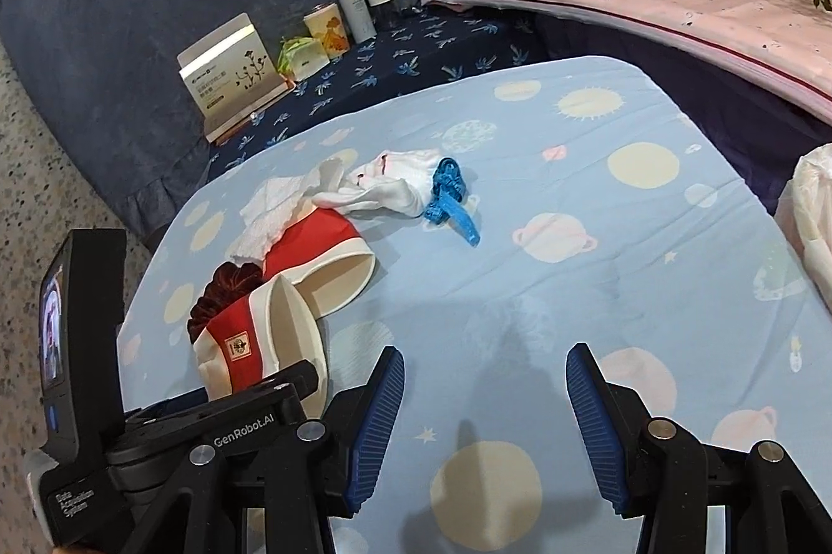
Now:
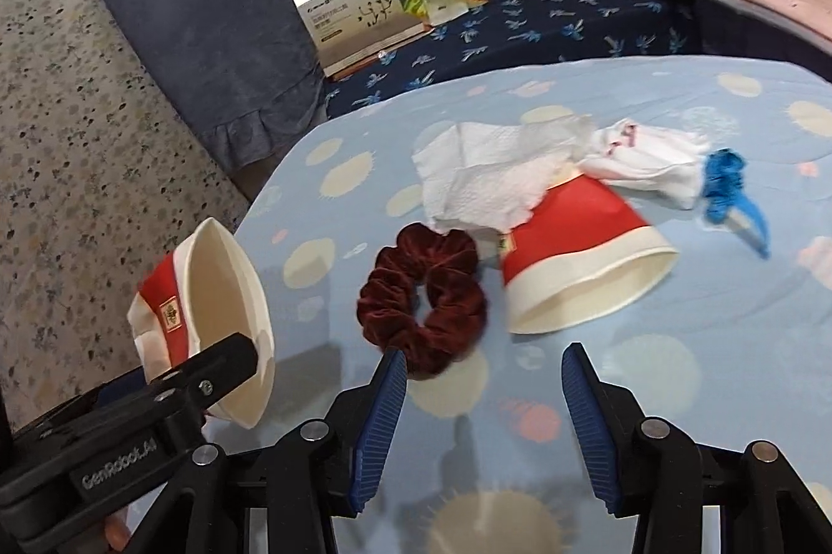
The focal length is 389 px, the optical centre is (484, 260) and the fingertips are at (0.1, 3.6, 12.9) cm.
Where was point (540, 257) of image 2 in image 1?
[271, 276]
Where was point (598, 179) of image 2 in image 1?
[331, 208]
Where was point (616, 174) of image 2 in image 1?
[336, 202]
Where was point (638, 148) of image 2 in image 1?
[382, 175]
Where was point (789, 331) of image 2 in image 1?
[484, 305]
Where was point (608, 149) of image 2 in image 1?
[356, 181]
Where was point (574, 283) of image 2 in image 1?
[285, 293]
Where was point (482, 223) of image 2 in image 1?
[249, 255]
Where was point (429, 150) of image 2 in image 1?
[251, 204]
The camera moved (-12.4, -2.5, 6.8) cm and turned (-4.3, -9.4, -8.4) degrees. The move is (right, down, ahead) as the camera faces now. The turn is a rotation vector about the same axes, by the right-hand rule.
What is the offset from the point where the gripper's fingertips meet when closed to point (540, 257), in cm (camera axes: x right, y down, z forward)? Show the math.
Match in image 1: (271, 276)
Lens distortion: too large to triangulate
Estimated depth ≈ 18.3 cm
Right of the camera = (x − centre x) × depth ÷ focal length = (540 − 484) × 18.3 ÷ 389 = 2.6 cm
Down from the camera = (y − centre y) × depth ÷ focal length = (257 − 260) × 18.3 ÷ 389 = -0.1 cm
From the fingertips = (right, down, depth) − fingertips = (2.6, -0.1, 18.3) − (0.1, 3.6, 12.9) = (2.5, -3.7, 5.4) cm
Between the fingers? no
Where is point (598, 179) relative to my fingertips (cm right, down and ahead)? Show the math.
Match in image 1: (331, 208)
Lens distortion: too large to triangulate
Estimated depth ≈ 20.7 cm
Right of the camera ≈ 6.4 cm
Down from the camera ≈ -4.5 cm
From the fingertips = (right, down, depth) − fingertips = (6.4, -4.5, 20.7) − (0.1, 3.6, 12.9) = (6.3, -8.1, 7.8) cm
Between the fingers? no
